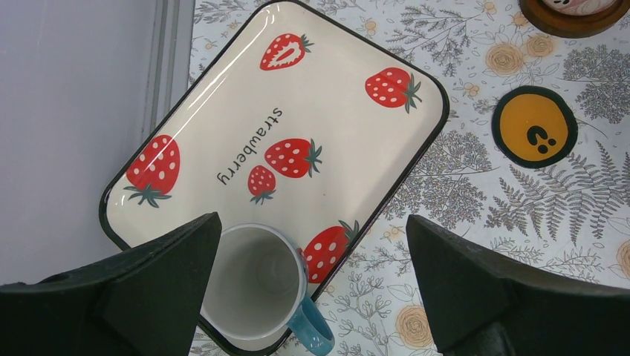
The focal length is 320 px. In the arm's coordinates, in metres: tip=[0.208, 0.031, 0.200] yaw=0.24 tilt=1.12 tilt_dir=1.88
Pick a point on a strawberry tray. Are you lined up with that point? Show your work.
Strawberry tray: at (439, 97)
Spot straight below the gripper: (338, 243)
Error right in the picture ≈ 0.110 m
Error up in the picture ≈ 0.151 m
Picture right, in the arm's axes = (cos(yaw), sin(yaw)) = (cos(0.24), sin(0.24)) = (0.971, 0.238)
Picture up, in the arm's axes = (-sin(yaw), cos(yaw)) = (-0.238, 0.971)
Move = error right * picture right + error up * picture up = 0.110 * (0.971, 0.238) + 0.151 * (-0.238, 0.971) = (0.071, 0.173) m
Target = tip + move = (0.208, 0.031) + (0.071, 0.173) = (0.279, 0.204) m
Distance to move = sqrt(0.071^2 + 0.173^2) = 0.187 m
Lined up (within 0.02 m)? 0.187 >= 0.02, so no
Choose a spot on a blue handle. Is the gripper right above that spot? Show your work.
Blue handle: at (311, 328)
Spot straight below the gripper: (338, 243)
Error right in the picture ≈ -0.015 m
Error up in the picture ≈ -0.067 m
Picture right, in the arm's axes = (cos(yaw), sin(yaw)) = (cos(0.24), sin(0.24)) = (0.971, 0.238)
Picture up, in the arm's axes = (-sin(yaw), cos(yaw)) = (-0.238, 0.971)
Move = error right * picture right + error up * picture up = -0.015 * (0.971, 0.238) + (-0.067) * (-0.238, 0.971) = (0.001, -0.069) m
Target = tip + move = (0.208, 0.031) + (0.001, -0.069) = (0.209, -0.038) m
Distance to move = sqrt(0.001^2 + (-0.069)^2) = 0.069 m
Lined up (within 0.02 m)? 0.069 >= 0.02, so no
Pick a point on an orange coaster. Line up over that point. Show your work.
Orange coaster: at (535, 126)
Spot straight below the gripper: (338, 243)
Error right in the picture ≈ 0.208 m
Error up in the picture ≈ 0.120 m
Picture right, in the arm's axes = (cos(yaw), sin(yaw)) = (cos(0.24), sin(0.24)) = (0.971, 0.238)
Picture up, in the arm's axes = (-sin(yaw), cos(yaw)) = (-0.238, 0.971)
Move = error right * picture right + error up * picture up = 0.208 * (0.971, 0.238) + 0.120 * (-0.238, 0.971) = (0.173, 0.166) m
Target = tip + move = (0.208, 0.031) + (0.173, 0.166) = (0.381, 0.197) m
Distance to move = sqrt(0.173^2 + 0.166^2) = 0.240 m
Lined up before moving (within 0.02 m)? 0.240 >= 0.02, so no
